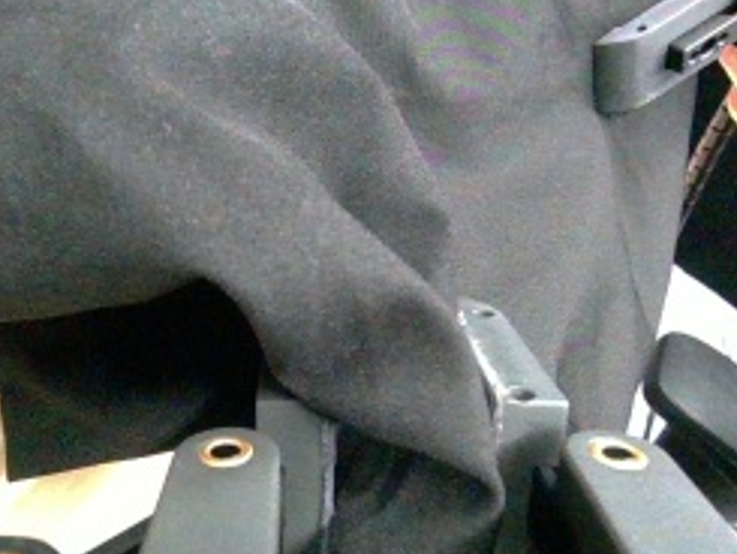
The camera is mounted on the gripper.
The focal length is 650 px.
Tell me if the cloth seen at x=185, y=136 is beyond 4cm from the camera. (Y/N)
Y
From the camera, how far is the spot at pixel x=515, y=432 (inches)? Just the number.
3.1
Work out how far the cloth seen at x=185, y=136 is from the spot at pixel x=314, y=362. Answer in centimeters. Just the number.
3.1
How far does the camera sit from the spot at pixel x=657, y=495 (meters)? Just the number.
0.066
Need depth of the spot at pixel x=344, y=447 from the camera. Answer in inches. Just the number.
3.4
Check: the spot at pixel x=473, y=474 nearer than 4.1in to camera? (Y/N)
Y
